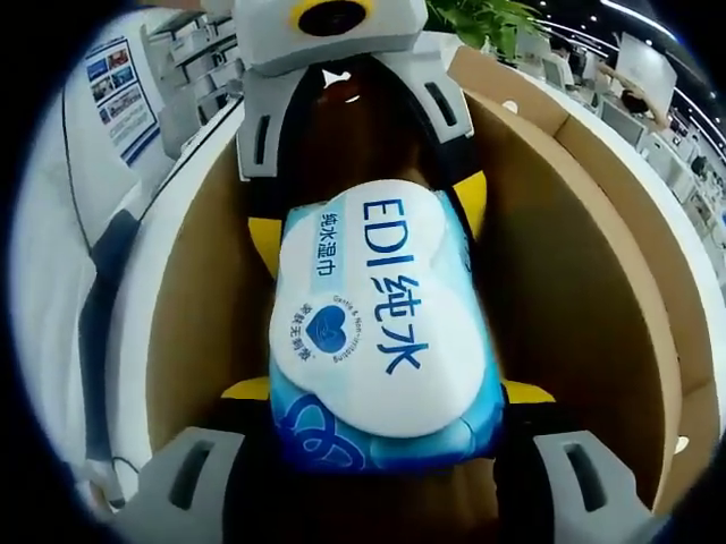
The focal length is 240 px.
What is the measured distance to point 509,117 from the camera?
0.115 m

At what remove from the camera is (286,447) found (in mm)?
62

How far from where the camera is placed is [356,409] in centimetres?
6.4

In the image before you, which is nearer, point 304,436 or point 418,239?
point 304,436

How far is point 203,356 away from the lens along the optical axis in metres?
0.072

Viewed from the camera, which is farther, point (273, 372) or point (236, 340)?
point (236, 340)

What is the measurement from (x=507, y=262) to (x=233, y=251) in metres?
0.147

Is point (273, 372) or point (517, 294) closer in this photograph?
point (273, 372)

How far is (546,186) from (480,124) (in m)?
0.062

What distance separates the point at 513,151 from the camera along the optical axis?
0.300 ft

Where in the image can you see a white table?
(148, 261)

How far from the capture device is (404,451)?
0.061m

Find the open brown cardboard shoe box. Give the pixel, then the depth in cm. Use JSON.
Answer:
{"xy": [579, 261], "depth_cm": 6.7}

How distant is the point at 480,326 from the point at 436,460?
50mm

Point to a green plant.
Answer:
(488, 17)

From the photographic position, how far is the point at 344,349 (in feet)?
0.242

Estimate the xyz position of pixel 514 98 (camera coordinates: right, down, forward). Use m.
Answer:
(0.123, -0.162, 0.146)

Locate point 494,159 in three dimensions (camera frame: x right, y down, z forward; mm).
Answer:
(62, -63, 108)

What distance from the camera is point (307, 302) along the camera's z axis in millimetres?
84

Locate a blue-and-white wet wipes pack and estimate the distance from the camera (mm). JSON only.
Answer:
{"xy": [380, 323], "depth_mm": 77}
